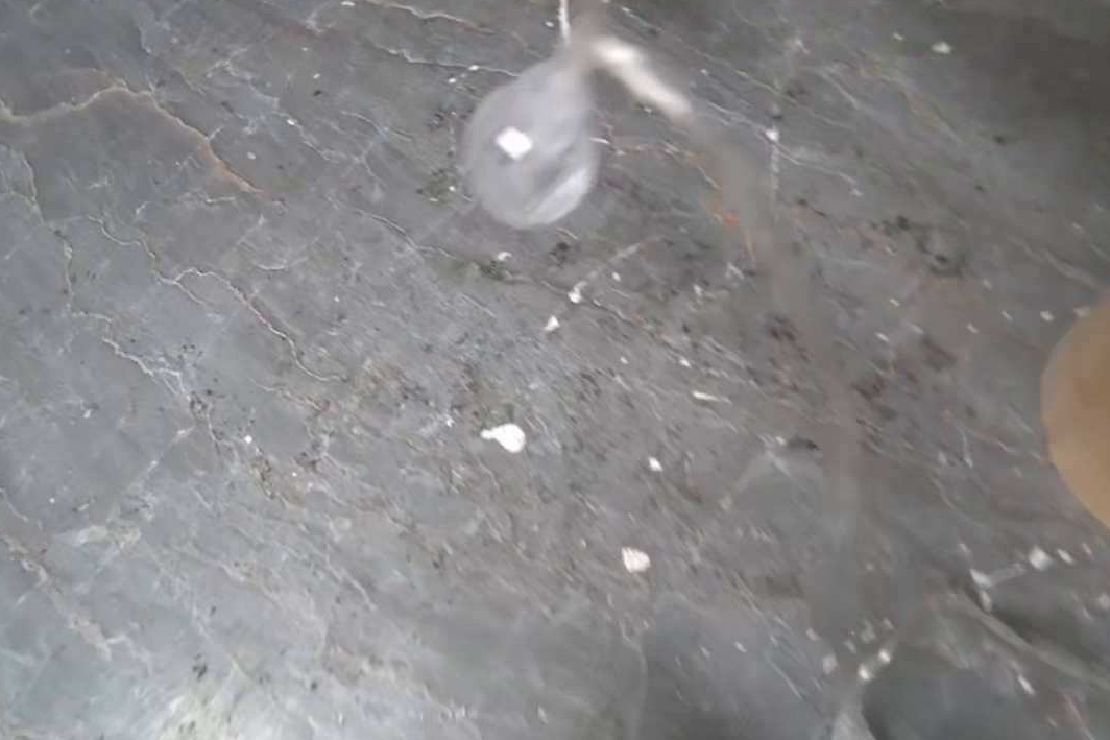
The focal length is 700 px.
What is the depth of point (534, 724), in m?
0.181
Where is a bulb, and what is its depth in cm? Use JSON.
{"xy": [527, 137], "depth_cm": 25.0}
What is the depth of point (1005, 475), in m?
0.205
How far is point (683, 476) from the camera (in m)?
0.205
